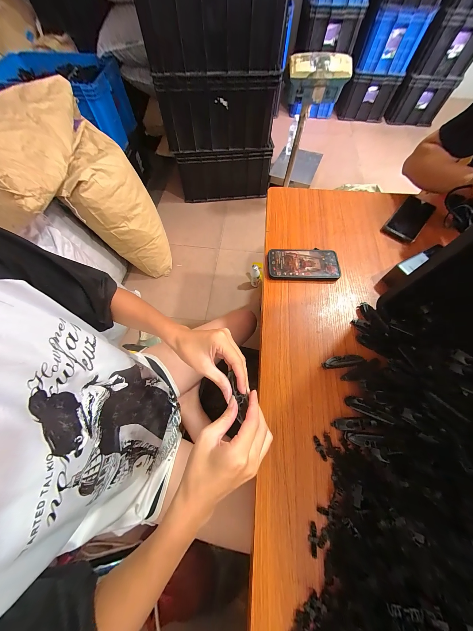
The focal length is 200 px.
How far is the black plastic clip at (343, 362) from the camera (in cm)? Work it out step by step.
Edge pixels: (321, 364), (364, 359)
Actual size across the line of sight ≈ 8.0 cm
Size in pixels = √((364 − 321)² + (364 − 359)²) = 43 px
Depth = focal length × actual size / size in pixels = 200 × 8.0 / 43 = 37.2 cm
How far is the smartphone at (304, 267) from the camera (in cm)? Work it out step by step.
Edge pixels: (267, 263), (339, 265)
Actual size across the line of sight ≈ 16.8 cm
Size in pixels = √((339 − 267)² + (265 − 263)²) = 72 px
Depth = focal length × actual size / size in pixels = 200 × 16.8 / 72 = 46.7 cm
